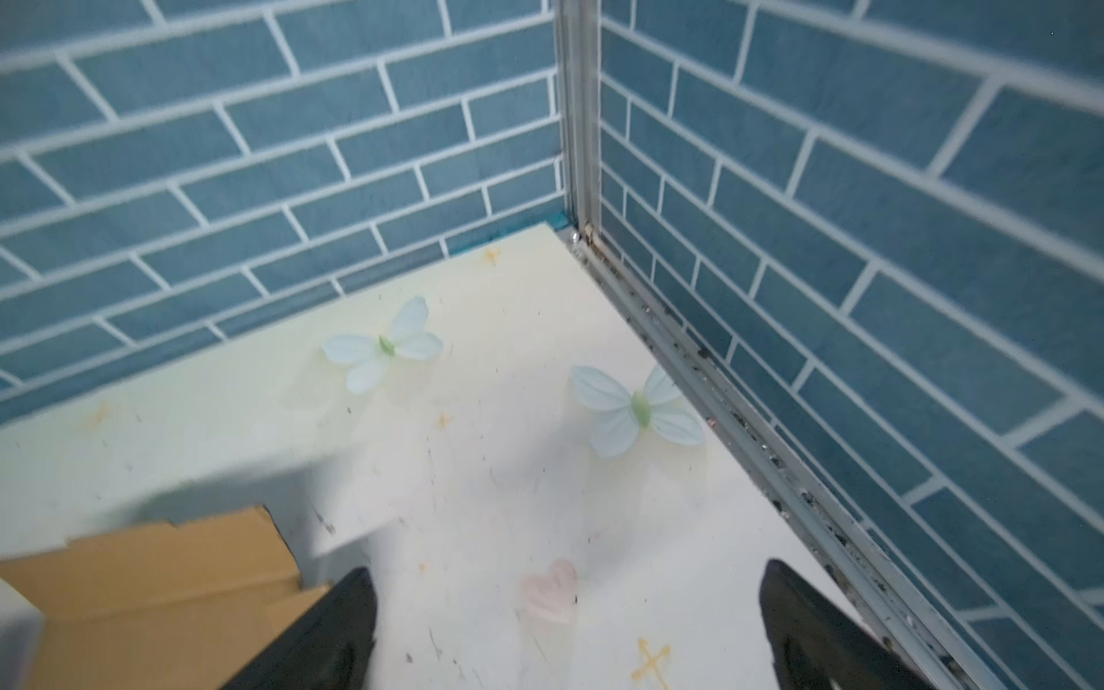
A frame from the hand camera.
If the robot picked up the cardboard near column 163, row 602, it would carry it to the pink heart near column 549, row 593 by moving it to the right in the frame.
From the camera's view, relative to the yellow cross near column 664, row 652, the cardboard near column 163, row 602 is on the left.
